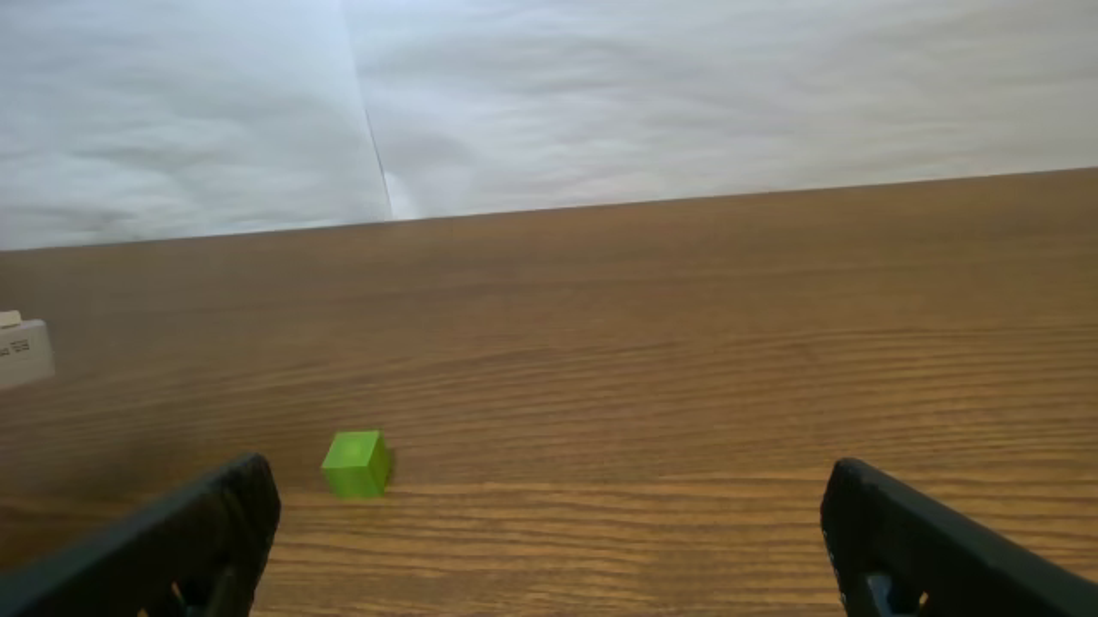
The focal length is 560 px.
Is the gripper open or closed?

The gripper is open.

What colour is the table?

Wood brown

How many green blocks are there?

One

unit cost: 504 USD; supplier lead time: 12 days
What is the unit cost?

504 USD

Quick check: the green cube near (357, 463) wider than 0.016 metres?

yes

